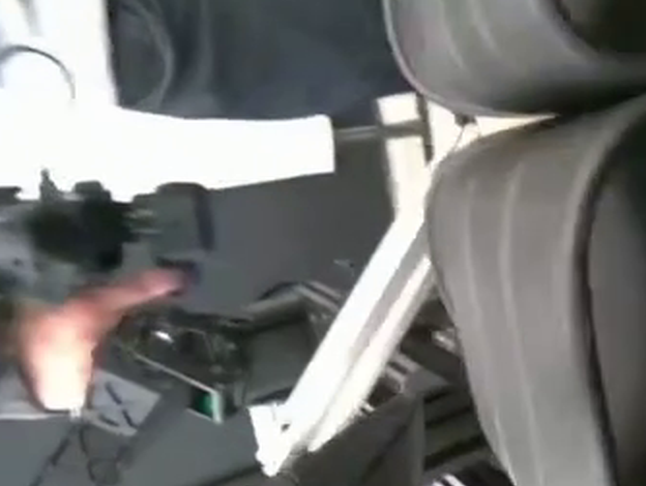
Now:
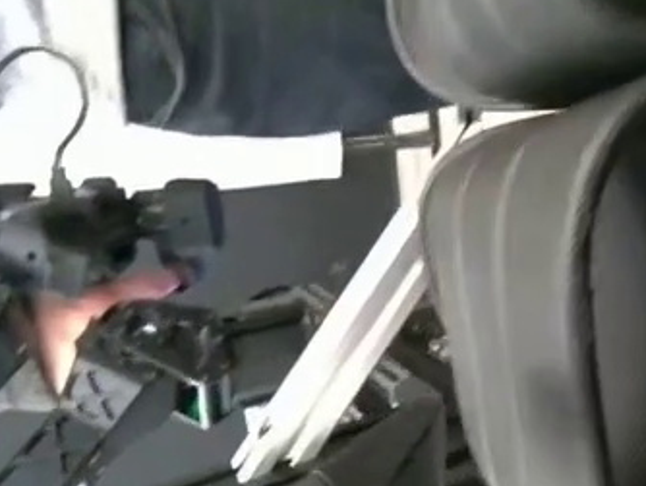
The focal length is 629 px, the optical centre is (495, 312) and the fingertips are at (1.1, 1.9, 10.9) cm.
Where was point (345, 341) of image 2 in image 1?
[359, 338]
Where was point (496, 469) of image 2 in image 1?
[511, 456]
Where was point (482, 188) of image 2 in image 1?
[486, 202]
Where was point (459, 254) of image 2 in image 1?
[468, 266]
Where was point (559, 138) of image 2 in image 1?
[554, 158]
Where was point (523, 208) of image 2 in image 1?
[524, 222]
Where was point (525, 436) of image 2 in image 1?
[537, 426]
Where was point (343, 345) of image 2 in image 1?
[357, 341]
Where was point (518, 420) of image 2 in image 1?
[531, 410]
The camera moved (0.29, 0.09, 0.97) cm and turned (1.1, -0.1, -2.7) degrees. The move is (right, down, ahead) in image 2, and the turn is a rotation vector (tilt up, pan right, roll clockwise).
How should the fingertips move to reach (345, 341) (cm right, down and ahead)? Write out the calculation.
In image 1: (359, 338)
Lens distortion: small
Without the rotation = (359, 338) rotated by (-1.1, 0.1, 2.7) degrees = (359, 344)
Disparity in x = 359 − 345 = 14 px
Pixels from centre = 359 − 495 = -136 px
Depth = (focal length × move right − pixels from centre × move ahead) ÷ disparity = (629 × 0.29 − (-136) × 0.97) ÷ 14 = (182.41 − (-131.92)) ÷ 14 = 314.33 ÷ 14 = 22.5 cm
Right of the camera = (x − centre x) × depth ÷ focal length = (345 − 495) × 22.5 ÷ 629 = -5.4 cm
Down from the camera = (y − centre y) × depth ÷ focal length = (341 − 312) × 22.5 ÷ 629 = 1.0 cm
From the fingertips = (right, down, depth) − fingertips = (-5.4, 1.0, 22.5) − (1.1, 1.9, 10.9) = (-6.5, -0.9, 11.6) cm
Between the fingers? no
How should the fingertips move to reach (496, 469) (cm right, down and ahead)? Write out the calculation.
In image 1: (511, 456)
Lens distortion: small
Without the rotation = (511, 456) rotated by (-1.1, 0.1, 2.7) degrees = (505, 469)
Disparity in x = 505 − 496 = 9 px, too small to triangulate
Depth by eye ≈ 12.4 cm
Right of the camera = (x − centre x) × depth ÷ focal length = (496 − 495) × 12.4 ÷ 629 = 0.0 cm
Down from the camera = (y − centre y) × depth ÷ focal length = (469 − 312) × 12.4 ÷ 629 = 3.1 cm
From the fingertips = (right, down, depth) − fingertips = (0.0, 3.1, 12.4) − (1.1, 1.9, 10.9) = (-1.1, 1.2, 1.5) cm
Between the fingers? maybe
